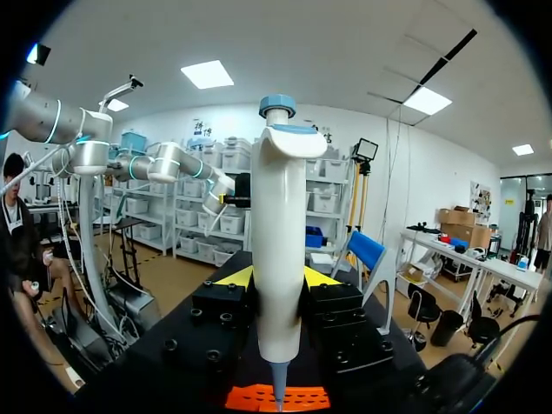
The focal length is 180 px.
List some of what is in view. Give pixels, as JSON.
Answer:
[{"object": "pipette", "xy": [277, 243]}]

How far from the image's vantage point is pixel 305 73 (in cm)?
180.1

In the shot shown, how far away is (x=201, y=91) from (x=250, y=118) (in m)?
0.97

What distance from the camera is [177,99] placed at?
2.51 meters

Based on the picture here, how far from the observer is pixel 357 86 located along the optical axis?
72.42 inches

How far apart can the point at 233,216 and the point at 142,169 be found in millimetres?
1781

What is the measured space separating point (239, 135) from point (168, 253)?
224.6cm

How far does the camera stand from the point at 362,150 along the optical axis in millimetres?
1783

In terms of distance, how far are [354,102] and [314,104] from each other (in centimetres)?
65.7

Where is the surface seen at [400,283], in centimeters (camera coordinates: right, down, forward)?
(165.4, 103.6, 188.6)

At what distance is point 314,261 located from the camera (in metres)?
0.86

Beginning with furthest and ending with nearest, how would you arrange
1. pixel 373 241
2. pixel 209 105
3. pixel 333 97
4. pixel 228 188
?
1. pixel 209 105
2. pixel 333 97
3. pixel 228 188
4. pixel 373 241

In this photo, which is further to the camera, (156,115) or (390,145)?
(156,115)

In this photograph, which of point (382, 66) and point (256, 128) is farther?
point (256, 128)

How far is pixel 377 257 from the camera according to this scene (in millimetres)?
393

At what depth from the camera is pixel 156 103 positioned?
2521 millimetres

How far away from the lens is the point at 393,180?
251.3 cm

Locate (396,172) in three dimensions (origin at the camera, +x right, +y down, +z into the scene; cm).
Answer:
(197.9, -55.0, 249.9)
